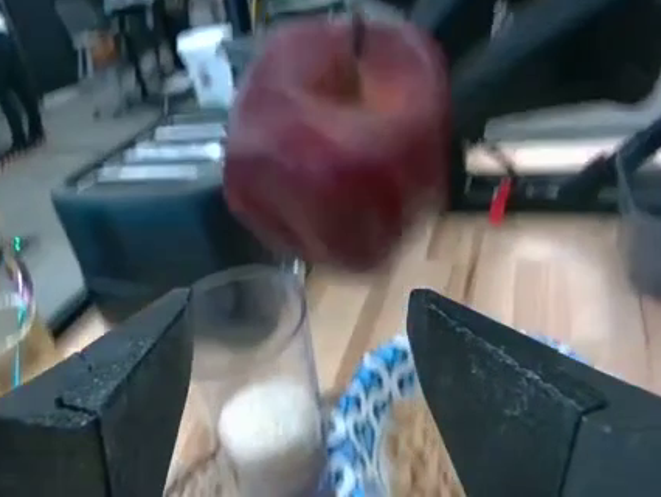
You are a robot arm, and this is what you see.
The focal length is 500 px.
**Relative to the gripper's current aim, how far over and up or down is the red apple at pixel (337, 146)?**
Approximately 0.7 cm to the right and 3.4 cm up.

**alignment move for the blue-and-white bowl at pixel (385, 379)?**
That's 8.1 cm to the right and 17.3 cm down.

**Project the fingertip-to-red apple at pixel (337, 146) vector onto the approach axis: how long is it?**
0.8 cm in the pointing direction.

**What forward advance puts the fingertips level with the blue-and-white bowl at pixel (385, 379)?**
20.3 cm along the approach axis.

